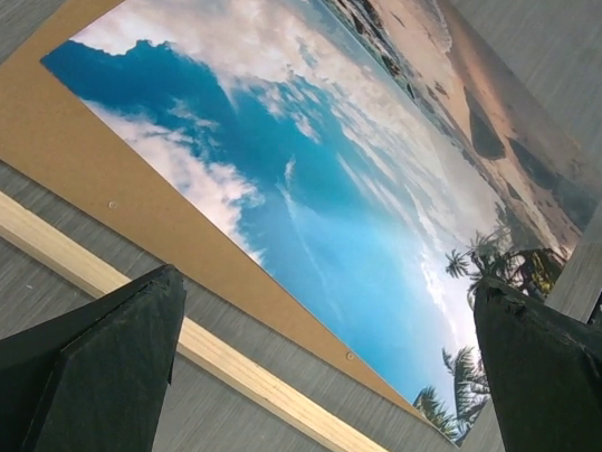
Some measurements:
Input: Depth of the brown backing board near (x=91, y=169) from the viewer? Measure in centimeters. If it isn't there, say "n/a".
Output: 31.1 centimetres
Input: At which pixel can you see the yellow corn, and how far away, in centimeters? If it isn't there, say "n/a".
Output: n/a
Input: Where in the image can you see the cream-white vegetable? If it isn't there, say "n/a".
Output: n/a
